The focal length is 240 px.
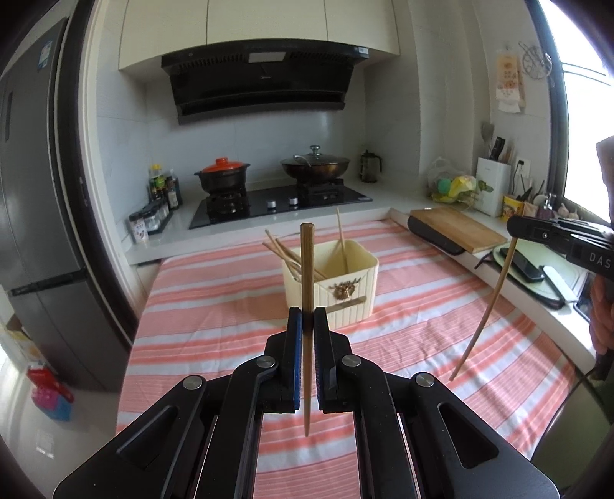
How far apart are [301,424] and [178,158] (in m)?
1.285

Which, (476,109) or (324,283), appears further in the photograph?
(476,109)

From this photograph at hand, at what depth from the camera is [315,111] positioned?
1.169 meters

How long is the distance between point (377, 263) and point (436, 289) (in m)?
0.230

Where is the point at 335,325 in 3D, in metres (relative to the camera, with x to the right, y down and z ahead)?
(0.059, 0.136, 0.434)

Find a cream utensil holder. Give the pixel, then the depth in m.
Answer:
(347, 286), 0.395 m

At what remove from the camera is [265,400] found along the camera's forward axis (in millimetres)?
63

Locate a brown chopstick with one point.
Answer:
[306,269]

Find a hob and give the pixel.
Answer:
(276, 202)

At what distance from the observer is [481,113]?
2.343 ft

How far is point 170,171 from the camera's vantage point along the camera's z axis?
1036mm

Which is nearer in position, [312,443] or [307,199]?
[312,443]

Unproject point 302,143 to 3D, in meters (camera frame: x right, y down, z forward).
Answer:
(-0.016, -0.622, 1.236)

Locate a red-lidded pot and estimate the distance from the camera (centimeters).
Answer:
(222, 177), 89.0 centimeters

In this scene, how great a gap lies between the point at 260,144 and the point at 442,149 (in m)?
0.948

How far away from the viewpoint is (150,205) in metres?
0.819

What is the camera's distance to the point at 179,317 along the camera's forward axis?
0.473 m

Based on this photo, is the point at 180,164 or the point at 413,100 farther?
the point at 180,164

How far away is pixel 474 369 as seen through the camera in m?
0.305

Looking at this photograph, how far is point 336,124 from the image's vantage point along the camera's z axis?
4.048ft

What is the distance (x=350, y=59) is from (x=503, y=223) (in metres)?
1.005

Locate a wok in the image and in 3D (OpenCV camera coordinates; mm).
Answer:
(315, 167), at (42, -353, 924)
